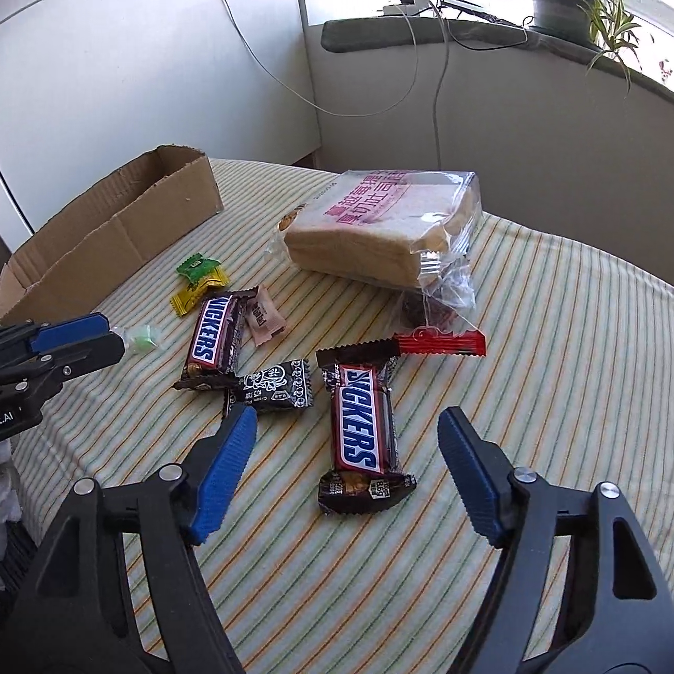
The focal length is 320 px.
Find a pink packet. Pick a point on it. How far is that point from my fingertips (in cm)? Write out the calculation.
Where the fingertips would meet: pixel (346, 416), depth ≈ 12.9 cm
Pink packet: pixel (265, 321), depth ≈ 18.6 cm
Ahead = object depth - fingertip depth = 18.6 - 12.9 = 5.7 cm
Right of the fingertips ≈ -4.8 cm
Down from the fingertips ≈ -4.1 cm
Total distance = √(ahead² + right² + down²) = √(5.7² + (-4.8)² + (-4.1)²) = 8.5 cm
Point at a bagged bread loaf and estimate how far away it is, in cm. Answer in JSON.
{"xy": [383, 228], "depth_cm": 15.2}
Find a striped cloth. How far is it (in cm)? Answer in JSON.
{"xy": [605, 373], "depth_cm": 14.1}
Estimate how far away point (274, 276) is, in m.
0.217
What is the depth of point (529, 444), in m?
0.128
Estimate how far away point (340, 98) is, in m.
0.547
